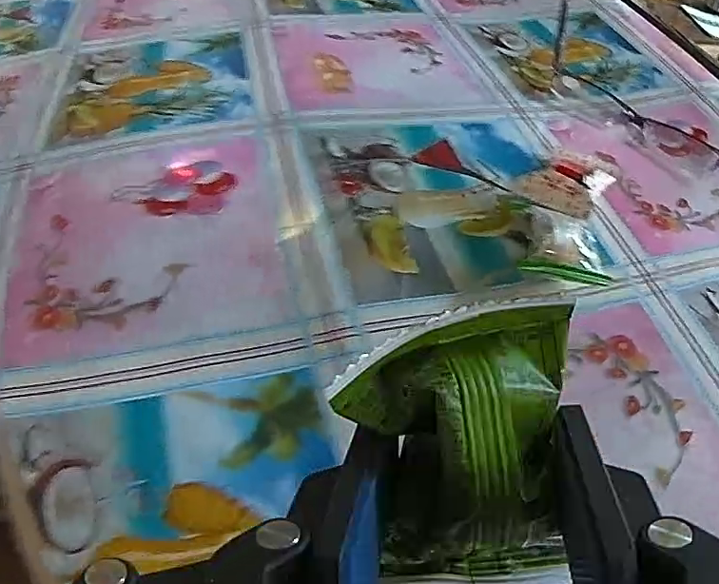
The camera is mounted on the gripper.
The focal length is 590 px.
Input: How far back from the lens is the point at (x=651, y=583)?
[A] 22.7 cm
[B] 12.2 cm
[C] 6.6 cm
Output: C
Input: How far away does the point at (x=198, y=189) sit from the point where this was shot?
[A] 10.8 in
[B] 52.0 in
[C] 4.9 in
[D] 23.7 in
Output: A
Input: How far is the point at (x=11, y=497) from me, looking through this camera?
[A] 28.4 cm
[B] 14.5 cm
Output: B
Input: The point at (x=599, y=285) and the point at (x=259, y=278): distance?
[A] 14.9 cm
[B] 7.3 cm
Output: A
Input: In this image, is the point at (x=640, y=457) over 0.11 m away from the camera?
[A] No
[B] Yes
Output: B
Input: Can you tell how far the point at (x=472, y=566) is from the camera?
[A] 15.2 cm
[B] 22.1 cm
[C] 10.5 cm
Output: C
